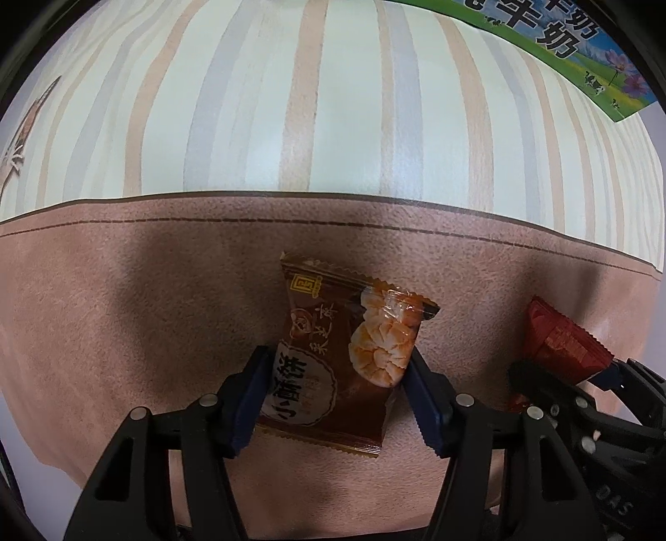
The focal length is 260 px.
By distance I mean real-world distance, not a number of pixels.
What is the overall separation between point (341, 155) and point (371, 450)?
0.13m

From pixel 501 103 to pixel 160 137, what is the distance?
180 mm

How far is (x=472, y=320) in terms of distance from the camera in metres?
0.11

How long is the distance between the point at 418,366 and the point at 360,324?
0.03 metres

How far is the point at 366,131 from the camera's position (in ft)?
0.31

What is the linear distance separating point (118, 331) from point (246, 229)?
102 mm

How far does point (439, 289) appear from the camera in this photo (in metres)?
0.11

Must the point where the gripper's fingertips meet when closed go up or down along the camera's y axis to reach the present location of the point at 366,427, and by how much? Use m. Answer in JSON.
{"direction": "down", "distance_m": 0.026}

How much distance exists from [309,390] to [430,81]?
5.95 inches

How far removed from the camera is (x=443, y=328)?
0.11 metres

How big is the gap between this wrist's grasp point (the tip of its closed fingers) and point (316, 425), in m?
0.04

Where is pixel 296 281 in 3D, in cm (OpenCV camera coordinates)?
(-1.4, -0.1, 8.9)

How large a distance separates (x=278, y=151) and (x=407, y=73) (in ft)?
0.24

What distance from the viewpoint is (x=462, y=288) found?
0.352 feet

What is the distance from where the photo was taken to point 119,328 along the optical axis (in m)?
0.10

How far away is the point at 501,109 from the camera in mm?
91

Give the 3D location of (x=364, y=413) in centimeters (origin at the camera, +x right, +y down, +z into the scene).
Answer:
(1.2, 5.3, 9.3)

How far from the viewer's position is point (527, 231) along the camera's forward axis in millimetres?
102

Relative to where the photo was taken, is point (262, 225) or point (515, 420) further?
point (262, 225)

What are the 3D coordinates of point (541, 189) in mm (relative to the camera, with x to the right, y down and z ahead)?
(115, -52, 100)

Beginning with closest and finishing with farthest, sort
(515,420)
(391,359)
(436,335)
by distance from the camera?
(515,420), (391,359), (436,335)

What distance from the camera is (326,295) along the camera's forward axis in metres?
0.09

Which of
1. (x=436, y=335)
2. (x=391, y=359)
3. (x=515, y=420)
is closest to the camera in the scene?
(x=515, y=420)

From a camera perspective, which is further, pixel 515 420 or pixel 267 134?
pixel 267 134

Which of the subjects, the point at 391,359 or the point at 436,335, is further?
the point at 436,335

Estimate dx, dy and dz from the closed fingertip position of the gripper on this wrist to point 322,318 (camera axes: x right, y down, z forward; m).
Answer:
(-0.004, -0.022, -0.040)

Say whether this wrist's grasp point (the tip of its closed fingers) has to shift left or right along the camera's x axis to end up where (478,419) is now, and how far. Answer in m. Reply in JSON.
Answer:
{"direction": "right", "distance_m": 0.043}
